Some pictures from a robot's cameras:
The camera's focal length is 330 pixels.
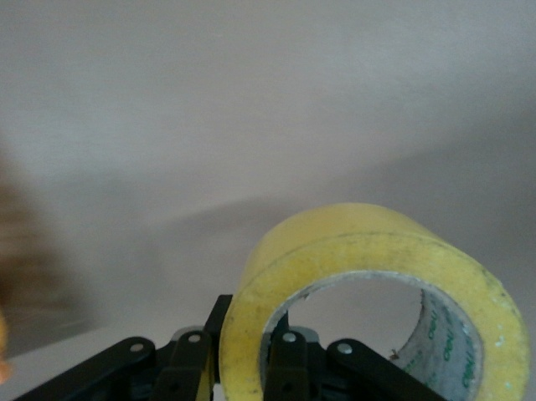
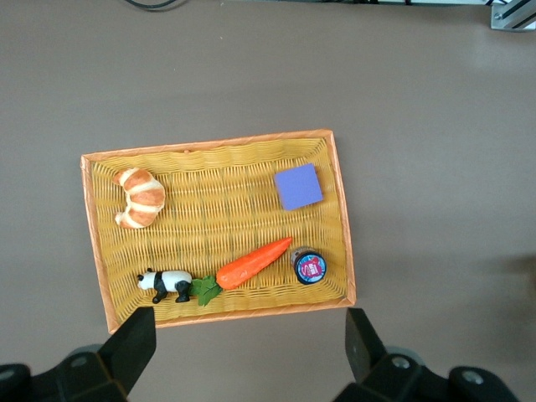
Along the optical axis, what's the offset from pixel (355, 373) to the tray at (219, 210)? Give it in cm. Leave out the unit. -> 43.0
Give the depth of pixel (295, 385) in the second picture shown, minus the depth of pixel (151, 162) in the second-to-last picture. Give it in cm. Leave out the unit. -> 30.5
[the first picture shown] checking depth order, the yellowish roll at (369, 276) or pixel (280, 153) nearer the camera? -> yellowish roll at (369, 276)
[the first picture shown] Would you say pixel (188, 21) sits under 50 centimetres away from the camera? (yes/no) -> yes
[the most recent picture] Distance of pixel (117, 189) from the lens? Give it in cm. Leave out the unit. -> 54.1
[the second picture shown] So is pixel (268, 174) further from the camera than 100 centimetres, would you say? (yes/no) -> no
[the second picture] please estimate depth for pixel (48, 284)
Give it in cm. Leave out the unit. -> 55.9
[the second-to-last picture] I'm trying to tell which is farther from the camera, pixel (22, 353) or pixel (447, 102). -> pixel (22, 353)
